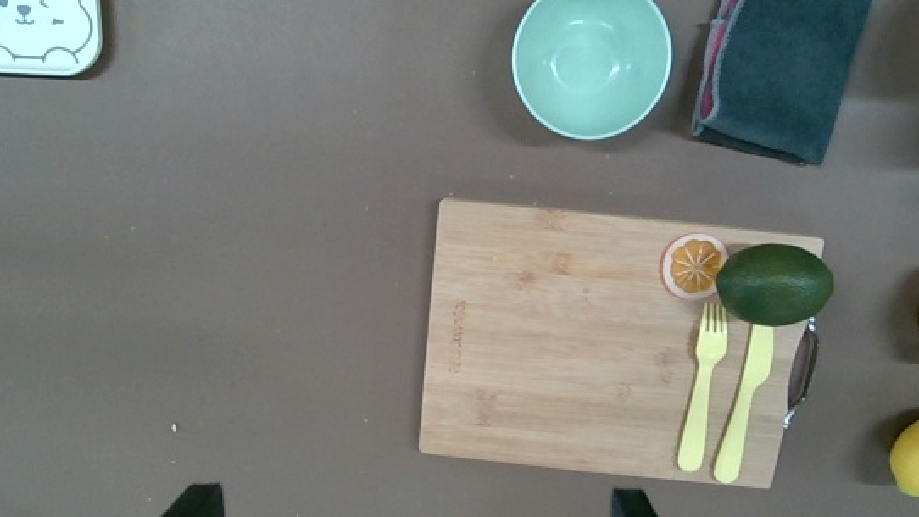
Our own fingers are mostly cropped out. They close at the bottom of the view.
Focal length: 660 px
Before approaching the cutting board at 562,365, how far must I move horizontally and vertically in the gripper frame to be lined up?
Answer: Right: 99 millimeters, down: 78 millimeters.
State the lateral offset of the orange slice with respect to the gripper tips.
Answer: Right: 207 millimeters.
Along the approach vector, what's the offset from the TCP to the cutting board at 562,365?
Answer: 415 millimeters.
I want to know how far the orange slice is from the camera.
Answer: 555 millimeters.
